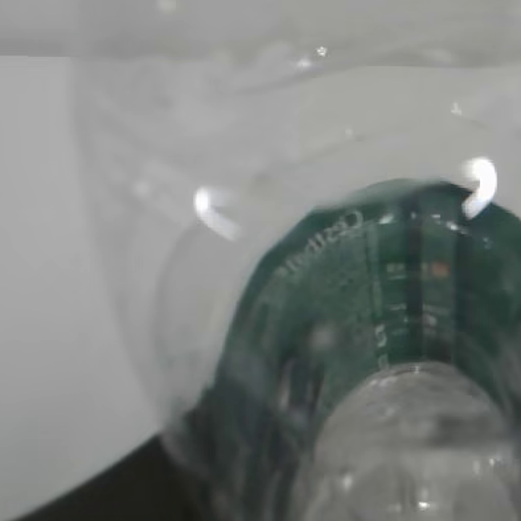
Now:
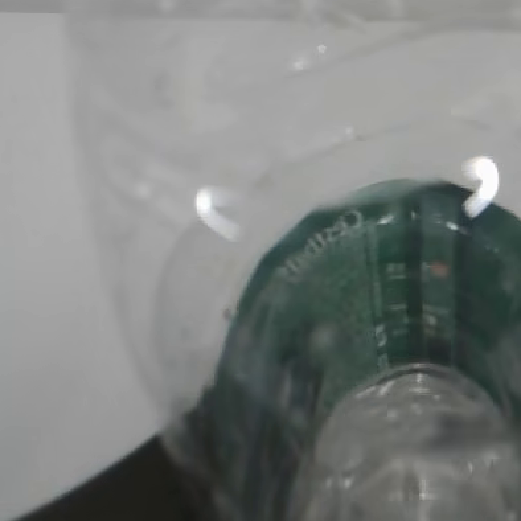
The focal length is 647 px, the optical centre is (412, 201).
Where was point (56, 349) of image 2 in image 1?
[89, 389]
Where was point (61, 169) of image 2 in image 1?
[88, 215]
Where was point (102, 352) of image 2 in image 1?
[132, 391]
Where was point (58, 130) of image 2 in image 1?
[84, 176]
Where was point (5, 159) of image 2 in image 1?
[36, 205]
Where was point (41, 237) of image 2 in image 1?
[72, 281]
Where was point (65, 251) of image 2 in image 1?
[94, 295]
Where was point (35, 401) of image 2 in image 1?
[71, 438]
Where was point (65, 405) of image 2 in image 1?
[99, 442]
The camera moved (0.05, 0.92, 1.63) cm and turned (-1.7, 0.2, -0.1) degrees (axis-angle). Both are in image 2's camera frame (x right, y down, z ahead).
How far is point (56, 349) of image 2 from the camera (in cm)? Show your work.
In image 1: (89, 389)
Lens distortion: small
With the camera's turn undone = (89, 389) rotated by (1.7, -0.2, 0.1) degrees = (88, 368)
Disparity in x = 88 - 56 = 32 px
Pixels from centre = 88 - 412 = -324 px
Depth = (focal length * move right - pixels from centre * move ahead) / disparity = (647 * 0.05 - (-324) * 1.63) / 32 = (32.35 - (-528.12)) / 32 = 560.47 / 32 = 17.5 cm
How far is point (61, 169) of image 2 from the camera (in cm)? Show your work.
In image 1: (88, 215)
Lens distortion: small
With the camera's turn undone = (88, 215) rotated by (1.7, -0.2, 0.1) degrees = (85, 195)
Disparity in y = 195 - 169 = 26 px
Pixels from centre = 195 - 201 = -6 px
Depth = (focal length * move down - pixels from centre * move ahead) / disparity = (647 * 0.92 - (-6) * 1.63) / 26 = (595.24 - (-9.78)) / 26 = 605.02 / 26 = 23.3 cm
